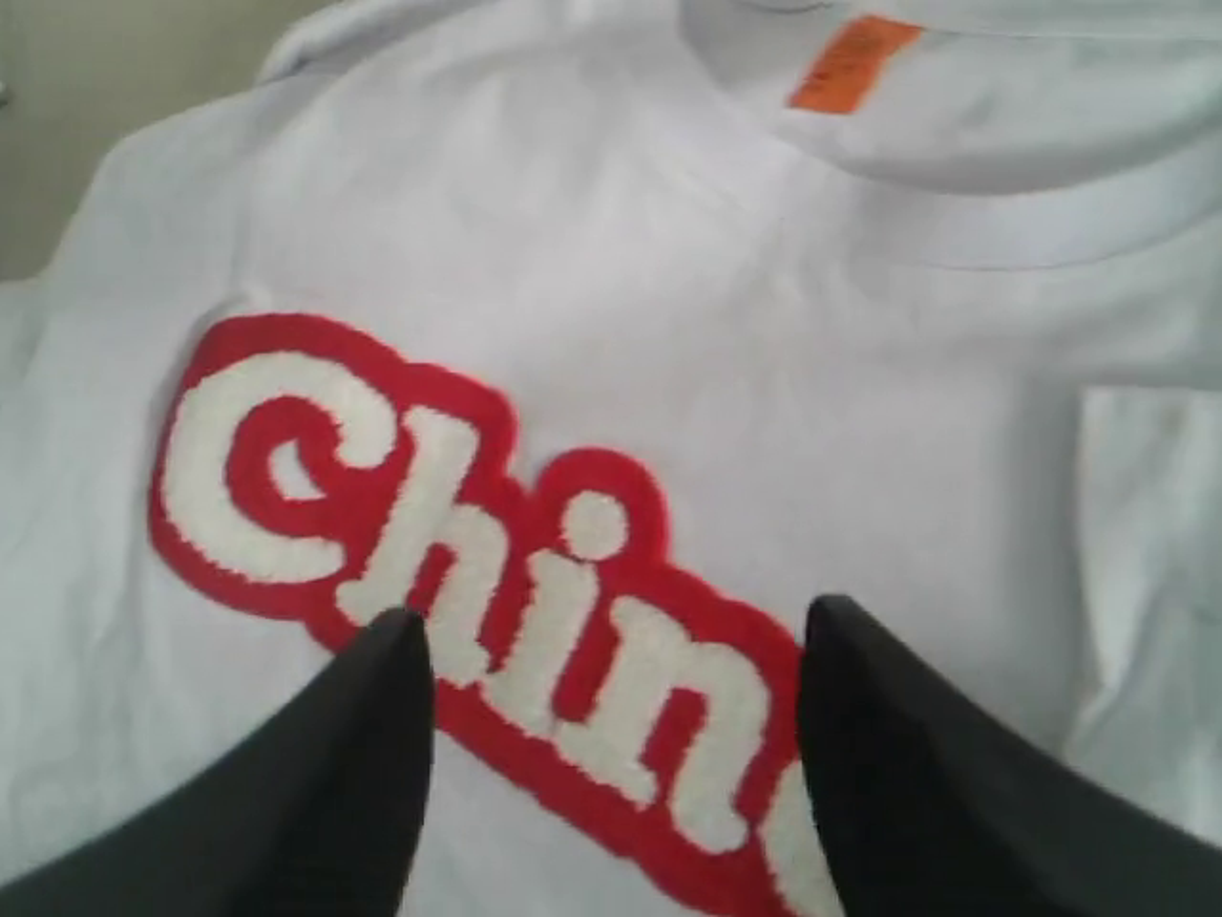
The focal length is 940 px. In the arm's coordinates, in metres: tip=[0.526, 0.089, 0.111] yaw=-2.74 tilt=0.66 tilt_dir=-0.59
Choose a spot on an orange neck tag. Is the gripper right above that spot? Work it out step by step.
Orange neck tag: at (854, 63)
Going straight down, the gripper lands at: (786, 648)
Error right in the image: about 0.021 m
Error up in the image: about 0.136 m
Image right, in the arm's axes = (cos(yaw), sin(yaw)) = (cos(-2.74), sin(-2.74)) = (-0.920, -0.391)
Image up, in the arm's axes = (-sin(yaw), cos(yaw)) = (0.391, -0.920)
Move = error right * image right + error up * image up = 0.021 * (-0.920, -0.391) + 0.136 * (0.391, -0.920) = (0.034, -0.133) m
New position = tip + move = (0.526, 0.089) + (0.034, -0.133) = (0.560, -0.044) m
Length of the move = sqrt(0.034^2 + (-0.133)^2) = 0.137 m
Lined up (within 0.02 m)? 0.137 >= 0.02, so no
